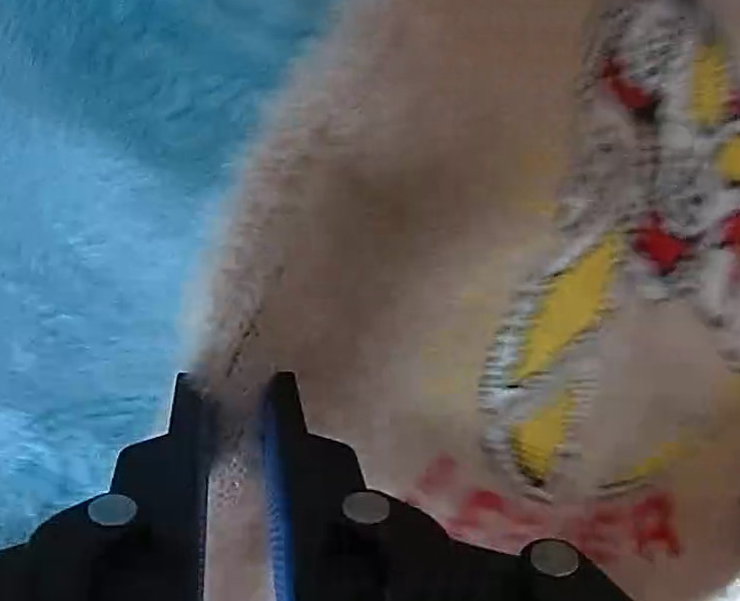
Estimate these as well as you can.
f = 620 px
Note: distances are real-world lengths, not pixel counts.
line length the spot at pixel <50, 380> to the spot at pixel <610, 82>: 16.3 cm.
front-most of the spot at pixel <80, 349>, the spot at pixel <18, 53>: The spot at pixel <18, 53>.
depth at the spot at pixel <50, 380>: 12.9 cm.
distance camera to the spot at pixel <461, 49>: 13.4 cm.
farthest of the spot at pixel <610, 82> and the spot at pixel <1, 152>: The spot at pixel <610, 82>.
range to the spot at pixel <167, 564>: 7.6 cm.
